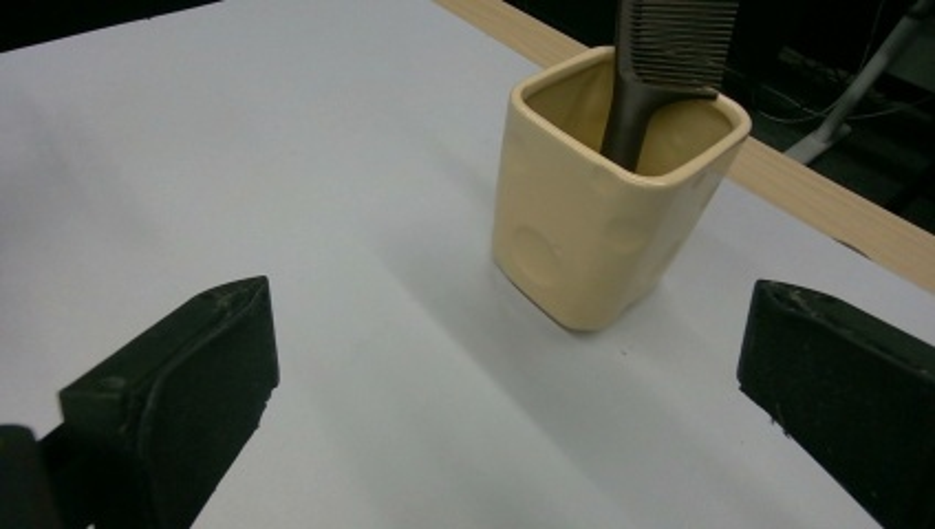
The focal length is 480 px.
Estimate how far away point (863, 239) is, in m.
0.338
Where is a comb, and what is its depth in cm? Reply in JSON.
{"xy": [660, 56], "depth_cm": 20.6}
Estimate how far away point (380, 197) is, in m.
0.313
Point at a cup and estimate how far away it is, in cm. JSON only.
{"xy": [600, 203], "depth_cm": 18.2}
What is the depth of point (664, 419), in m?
0.227
